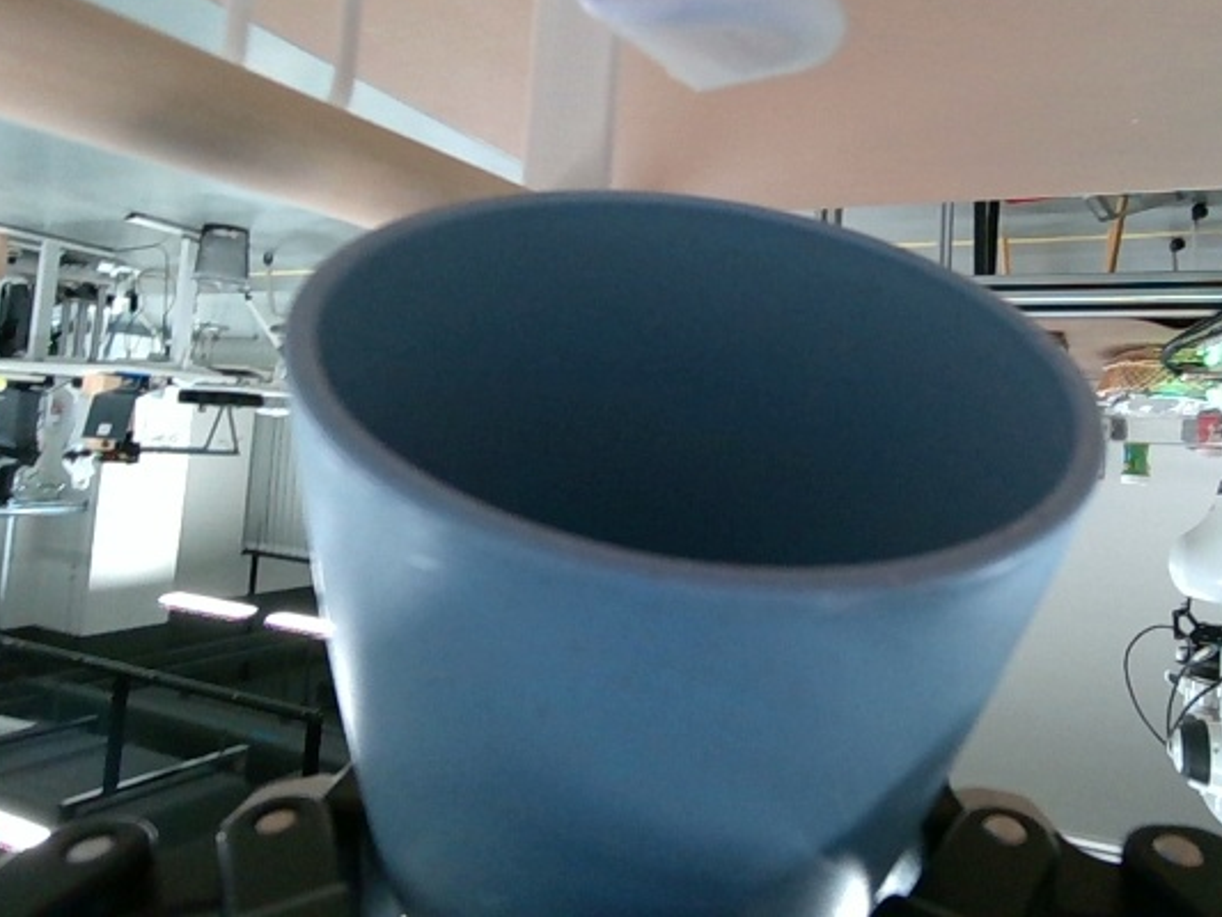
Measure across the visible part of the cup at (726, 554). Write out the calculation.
Real span: about 6.6 cm
Opposite edges: (312, 554), (1062, 554)
Span in the image = 1062 - 312 = 750 px
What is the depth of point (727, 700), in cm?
6.9
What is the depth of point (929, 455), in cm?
11.3
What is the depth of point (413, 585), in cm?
7.0
